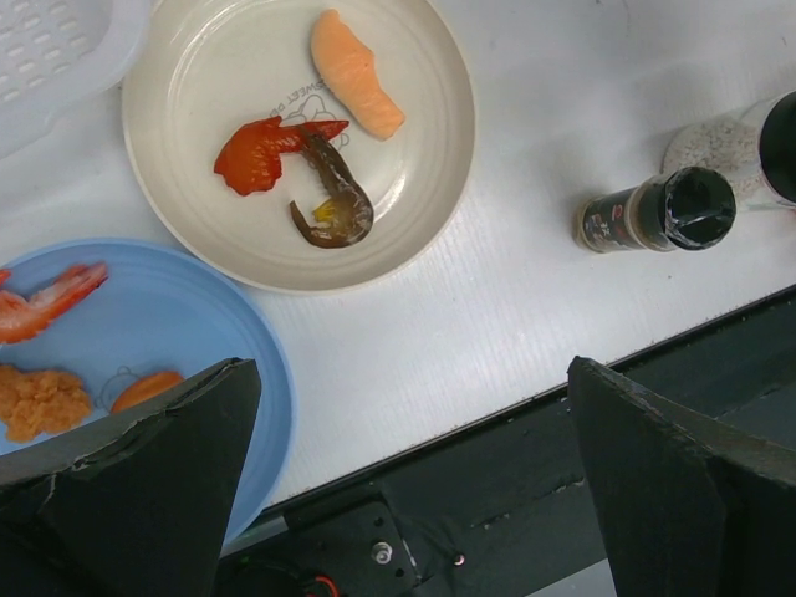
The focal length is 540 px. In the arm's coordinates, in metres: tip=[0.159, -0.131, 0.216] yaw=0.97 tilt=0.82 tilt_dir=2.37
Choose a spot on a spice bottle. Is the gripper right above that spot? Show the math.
Spice bottle: pixel (671, 214)
Where the gripper would land: (361, 309)
Offset right in the picture: about 0.141 m
Offset up in the picture: about 0.054 m
Picture right, in the arm's axes = (cos(yaw), sin(yaw)) = (cos(0.97), sin(0.97)) = (0.565, 0.825)
Picture up, in the arm's axes = (-sin(yaw), cos(yaw)) = (-0.825, 0.565)
Move = offset right * picture right + offset up * picture up = 0.141 * (0.565, 0.825) + 0.054 * (-0.825, 0.565) = (0.035, 0.147) m
Target = tip + move = (0.159, -0.131) + (0.035, 0.147) = (0.194, 0.016) m
Length of the move = sqrt(0.035^2 + 0.147^2) = 0.151 m
Lined up (within 0.02 m)? 0.151 >= 0.02, so no
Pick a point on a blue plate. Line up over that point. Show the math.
Blue plate: pixel (169, 317)
Where the gripper would land: (361, 309)
Offset right in the picture: about -0.115 m
Offset up in the picture: about -0.002 m
Picture right, in the arm's axes = (cos(yaw), sin(yaw)) = (cos(0.97), sin(0.97)) = (0.565, 0.825)
Picture up, in the arm's axes = (-sin(yaw), cos(yaw)) = (-0.825, 0.565)
Move = offset right * picture right + offset up * picture up = -0.115 * (0.565, 0.825) + (-0.002) * (-0.825, 0.565) = (-0.063, -0.096) m
Target = tip + move = (0.159, -0.131) + (-0.063, -0.096) = (0.096, -0.227) m
Length of the move = sqrt((-0.063)^2 + (-0.096)^2) = 0.115 m
Lined up before the move (within 0.02 m)? 0.115 >= 0.02, so no
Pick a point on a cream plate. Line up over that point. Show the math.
Cream plate: pixel (224, 74)
Where the gripper would land: (361, 309)
Offset right in the picture: about -0.079 m
Offset up in the picture: about 0.141 m
Picture right, in the arm's axes = (cos(yaw), sin(yaw)) = (cos(0.97), sin(0.97)) = (0.565, 0.825)
Picture up, in the arm's axes = (-sin(yaw), cos(yaw)) = (-0.825, 0.565)
Move = offset right * picture right + offset up * picture up = -0.079 * (0.565, 0.825) + 0.141 * (-0.825, 0.565) = (-0.161, 0.014) m
Target = tip + move = (0.159, -0.131) + (-0.161, 0.014) = (-0.002, -0.117) m
Length of the move = sqrt((-0.161)^2 + 0.014^2) = 0.162 m
Lined up before the move (within 0.02 m)? 0.162 >= 0.02, so no
